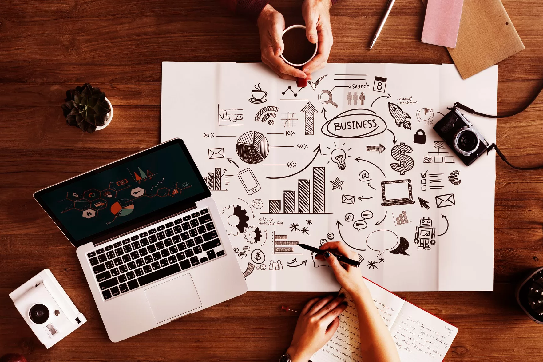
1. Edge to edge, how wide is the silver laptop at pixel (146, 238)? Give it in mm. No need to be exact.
Around 321 mm
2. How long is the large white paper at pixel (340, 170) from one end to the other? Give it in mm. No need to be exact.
Around 737 mm
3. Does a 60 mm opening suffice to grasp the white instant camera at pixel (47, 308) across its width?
No
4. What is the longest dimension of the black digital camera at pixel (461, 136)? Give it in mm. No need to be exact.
Around 113 mm
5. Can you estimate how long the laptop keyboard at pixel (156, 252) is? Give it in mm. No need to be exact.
Around 269 mm
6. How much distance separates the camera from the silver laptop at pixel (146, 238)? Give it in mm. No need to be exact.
Around 905 mm
